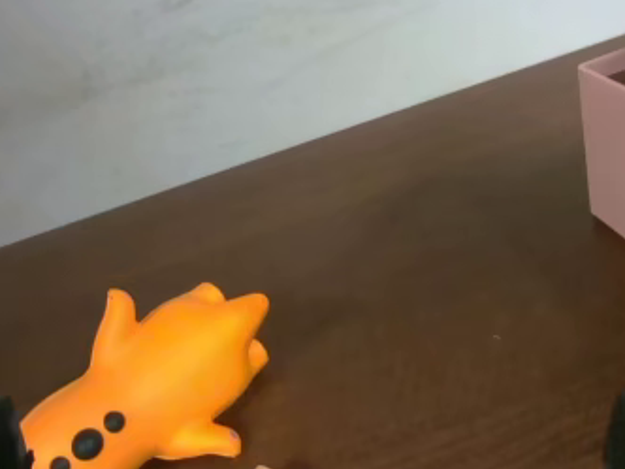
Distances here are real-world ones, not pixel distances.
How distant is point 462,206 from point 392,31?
22.7 centimetres

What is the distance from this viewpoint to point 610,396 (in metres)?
0.281

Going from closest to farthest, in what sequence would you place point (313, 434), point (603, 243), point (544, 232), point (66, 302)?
point (313, 434) < point (603, 243) < point (544, 232) < point (66, 302)

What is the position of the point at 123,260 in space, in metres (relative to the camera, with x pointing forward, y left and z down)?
(0.543, 0.167, 0.023)

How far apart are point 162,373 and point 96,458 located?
1.89 inches

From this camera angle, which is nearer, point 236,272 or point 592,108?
point 592,108

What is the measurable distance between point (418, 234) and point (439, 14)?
264mm

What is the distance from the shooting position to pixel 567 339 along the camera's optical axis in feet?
1.035

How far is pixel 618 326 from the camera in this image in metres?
0.312

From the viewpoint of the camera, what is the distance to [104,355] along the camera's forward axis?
314 millimetres

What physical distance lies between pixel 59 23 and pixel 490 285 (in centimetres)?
44.4

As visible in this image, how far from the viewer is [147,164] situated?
0.628 m

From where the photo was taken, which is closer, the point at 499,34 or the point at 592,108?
the point at 592,108

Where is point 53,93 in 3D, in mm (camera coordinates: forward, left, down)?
(581, 247, -135)

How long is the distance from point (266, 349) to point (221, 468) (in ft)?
0.275

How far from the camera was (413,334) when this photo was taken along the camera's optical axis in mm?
355

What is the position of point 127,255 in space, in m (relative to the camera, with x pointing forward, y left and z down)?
(0.548, 0.165, 0.018)

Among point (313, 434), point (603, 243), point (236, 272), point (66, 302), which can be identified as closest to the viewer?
point (313, 434)

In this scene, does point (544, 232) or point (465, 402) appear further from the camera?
point (544, 232)

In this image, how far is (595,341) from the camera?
30.9cm

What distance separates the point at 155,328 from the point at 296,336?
0.096 meters

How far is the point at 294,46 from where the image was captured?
583 mm

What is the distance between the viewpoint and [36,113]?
0.590 m
